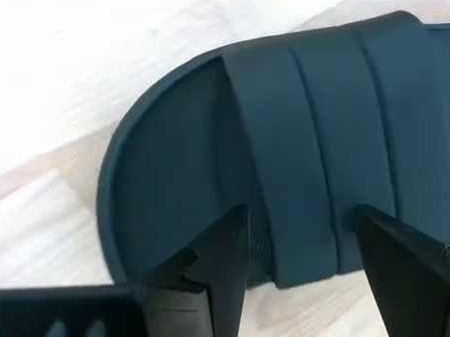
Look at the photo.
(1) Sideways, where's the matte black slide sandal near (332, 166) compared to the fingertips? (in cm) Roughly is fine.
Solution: right: 1 centimeter
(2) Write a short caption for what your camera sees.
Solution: A gripper is poised over a dark footwear item on a pale wood-look surface.
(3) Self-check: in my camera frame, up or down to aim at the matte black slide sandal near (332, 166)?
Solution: up
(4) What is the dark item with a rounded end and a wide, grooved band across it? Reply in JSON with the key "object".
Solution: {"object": "slide sandal"}
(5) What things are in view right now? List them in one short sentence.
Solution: In view are a dark slide sandal, a pale wood-look surface and parts of your black gripper.
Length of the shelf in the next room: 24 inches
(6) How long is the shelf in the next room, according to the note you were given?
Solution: 24 inches
